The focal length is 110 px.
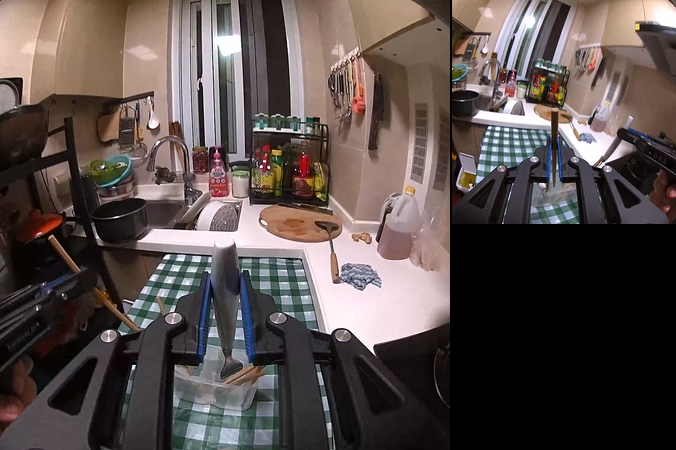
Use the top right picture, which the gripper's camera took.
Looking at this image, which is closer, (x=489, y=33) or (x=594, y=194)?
(x=594, y=194)

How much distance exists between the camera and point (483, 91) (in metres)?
0.87

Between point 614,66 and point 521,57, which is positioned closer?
point 614,66

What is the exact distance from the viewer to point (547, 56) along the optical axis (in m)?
1.14

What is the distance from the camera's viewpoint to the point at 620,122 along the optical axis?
81.1 cm

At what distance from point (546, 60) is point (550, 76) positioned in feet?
0.78

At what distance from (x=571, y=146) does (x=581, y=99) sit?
0.47 meters

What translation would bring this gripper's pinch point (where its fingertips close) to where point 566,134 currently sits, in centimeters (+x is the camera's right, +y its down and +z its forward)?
(2.5, 11.1, 53.4)

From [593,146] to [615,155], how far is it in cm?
16.4

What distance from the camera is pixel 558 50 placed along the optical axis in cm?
113.8

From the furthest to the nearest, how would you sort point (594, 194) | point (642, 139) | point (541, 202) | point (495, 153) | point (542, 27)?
point (542, 27) → point (495, 153) → point (541, 202) → point (642, 139) → point (594, 194)

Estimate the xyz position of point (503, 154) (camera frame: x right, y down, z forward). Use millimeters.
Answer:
(-271, 196, 400)

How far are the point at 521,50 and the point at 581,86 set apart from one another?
2.577ft

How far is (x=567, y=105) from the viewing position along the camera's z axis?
1.12 metres

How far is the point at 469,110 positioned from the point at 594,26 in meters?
1.28

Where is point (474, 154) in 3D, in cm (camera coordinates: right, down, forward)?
(-67.3, 33.0, 54.5)

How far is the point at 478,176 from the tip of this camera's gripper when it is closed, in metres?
0.37

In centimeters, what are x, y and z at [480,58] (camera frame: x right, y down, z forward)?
(-83.5, -55.5, 72.7)

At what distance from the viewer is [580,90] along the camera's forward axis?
965mm

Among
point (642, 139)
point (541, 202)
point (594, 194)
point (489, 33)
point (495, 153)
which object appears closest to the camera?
point (594, 194)

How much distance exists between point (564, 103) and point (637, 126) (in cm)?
80.3

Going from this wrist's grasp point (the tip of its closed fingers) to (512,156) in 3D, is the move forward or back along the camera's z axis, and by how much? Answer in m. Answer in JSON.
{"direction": "forward", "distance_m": 0.284}

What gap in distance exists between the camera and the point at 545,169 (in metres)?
0.07

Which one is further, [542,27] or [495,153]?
[542,27]

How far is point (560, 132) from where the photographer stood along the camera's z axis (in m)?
0.72

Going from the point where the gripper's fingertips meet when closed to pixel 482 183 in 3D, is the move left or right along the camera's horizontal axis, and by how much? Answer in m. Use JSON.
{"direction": "left", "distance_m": 0.040}

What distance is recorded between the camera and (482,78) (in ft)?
2.29
